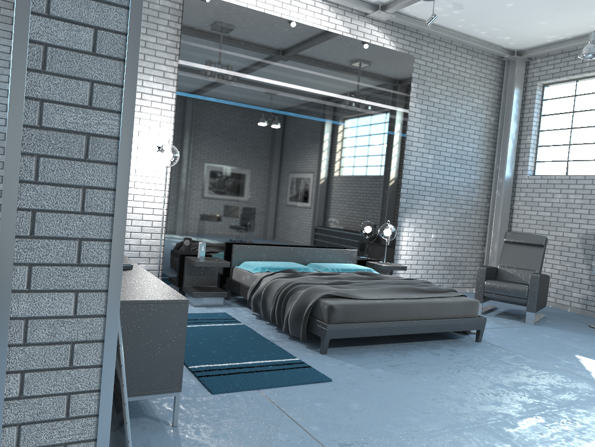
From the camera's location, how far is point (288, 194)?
664cm

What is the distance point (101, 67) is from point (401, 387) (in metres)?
3.03

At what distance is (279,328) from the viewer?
16.5 feet

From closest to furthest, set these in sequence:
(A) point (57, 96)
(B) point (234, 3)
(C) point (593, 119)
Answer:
1. (A) point (57, 96)
2. (B) point (234, 3)
3. (C) point (593, 119)

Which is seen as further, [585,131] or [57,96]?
[585,131]

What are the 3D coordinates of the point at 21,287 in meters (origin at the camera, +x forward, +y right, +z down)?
(1.36, -0.73, 0.17)

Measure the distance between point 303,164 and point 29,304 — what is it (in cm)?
549

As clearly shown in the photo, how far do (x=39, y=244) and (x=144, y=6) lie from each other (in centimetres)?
513

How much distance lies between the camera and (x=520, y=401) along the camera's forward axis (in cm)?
360

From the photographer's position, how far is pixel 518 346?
5.20 meters

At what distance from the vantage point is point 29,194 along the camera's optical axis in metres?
1.35

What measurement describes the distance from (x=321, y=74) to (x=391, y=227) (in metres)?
2.25

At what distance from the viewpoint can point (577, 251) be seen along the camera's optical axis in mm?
7540

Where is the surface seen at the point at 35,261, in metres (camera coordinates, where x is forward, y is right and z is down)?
(1.37, -0.69, 0.10)

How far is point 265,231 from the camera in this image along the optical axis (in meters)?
6.53

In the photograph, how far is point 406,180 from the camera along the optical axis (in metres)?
7.78

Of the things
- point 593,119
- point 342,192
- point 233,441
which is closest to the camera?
point 233,441

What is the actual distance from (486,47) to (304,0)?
3.14 metres

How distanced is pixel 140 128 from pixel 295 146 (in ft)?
6.32

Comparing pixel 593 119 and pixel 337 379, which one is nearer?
pixel 337 379

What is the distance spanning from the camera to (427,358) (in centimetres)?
446

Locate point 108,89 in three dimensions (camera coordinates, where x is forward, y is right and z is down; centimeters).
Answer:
(142, -52, -37)
